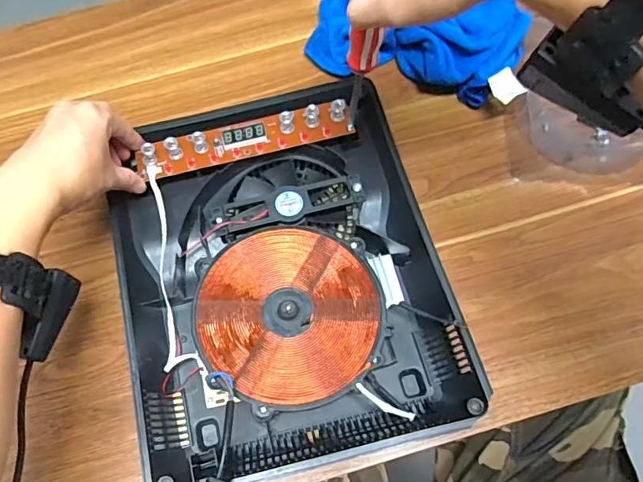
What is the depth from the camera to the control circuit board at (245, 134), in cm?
47.5
